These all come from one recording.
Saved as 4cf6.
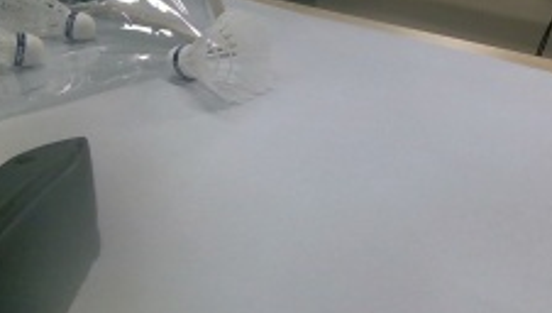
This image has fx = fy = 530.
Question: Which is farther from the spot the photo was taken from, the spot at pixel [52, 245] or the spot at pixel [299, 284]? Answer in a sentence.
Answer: Between the spot at pixel [52, 245] and the spot at pixel [299, 284], the greater distance from the camera belongs to the spot at pixel [299, 284].

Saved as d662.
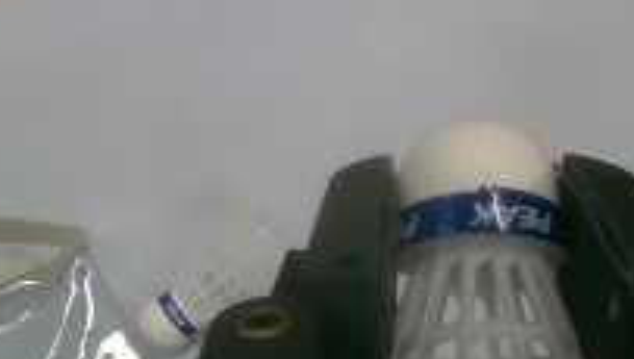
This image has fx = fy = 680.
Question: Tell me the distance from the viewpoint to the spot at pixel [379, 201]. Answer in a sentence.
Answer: The camera sees the spot at pixel [379, 201] at a depth of 96 mm.

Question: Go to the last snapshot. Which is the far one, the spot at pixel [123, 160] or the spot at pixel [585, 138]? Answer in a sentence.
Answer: Ranking the spot at pixel [123, 160] and the spot at pixel [585, 138] by depth, the farther comes out as the spot at pixel [585, 138].

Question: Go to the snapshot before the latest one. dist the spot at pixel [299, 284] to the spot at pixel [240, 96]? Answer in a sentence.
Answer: The spot at pixel [299, 284] and the spot at pixel [240, 96] sit about 194 mm from each other.

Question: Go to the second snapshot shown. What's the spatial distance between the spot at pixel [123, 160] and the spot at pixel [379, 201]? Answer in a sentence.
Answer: Measured point to point, the spot at pixel [123, 160] and the spot at pixel [379, 201] are 309 mm apart.

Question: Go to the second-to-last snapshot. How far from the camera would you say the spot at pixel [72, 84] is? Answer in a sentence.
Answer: The camera is separated from the spot at pixel [72, 84] by 392 mm.

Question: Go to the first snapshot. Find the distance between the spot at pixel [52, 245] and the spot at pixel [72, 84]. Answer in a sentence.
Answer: The Euclidean distance from the spot at pixel [52, 245] to the spot at pixel [72, 84] measures 352 mm.

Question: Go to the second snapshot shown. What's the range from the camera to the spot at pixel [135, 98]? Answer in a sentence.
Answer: The spot at pixel [135, 98] appears at a camera distance of 399 mm.

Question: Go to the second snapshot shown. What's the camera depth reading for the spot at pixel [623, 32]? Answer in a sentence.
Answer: The depth of the spot at pixel [623, 32] is 490 mm.

